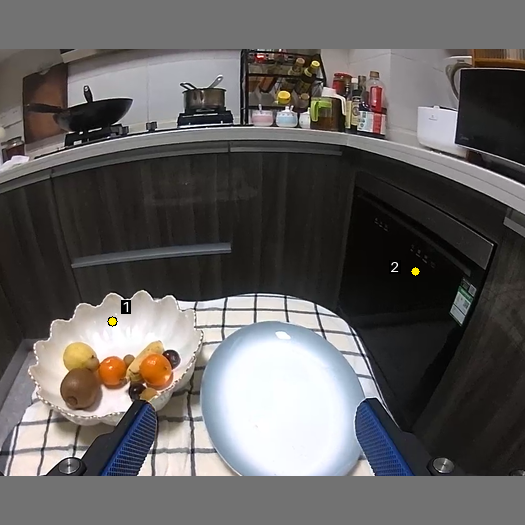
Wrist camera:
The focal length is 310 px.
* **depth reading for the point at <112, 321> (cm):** 52.2
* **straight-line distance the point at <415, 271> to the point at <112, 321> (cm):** 67.3
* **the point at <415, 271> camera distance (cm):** 67.3
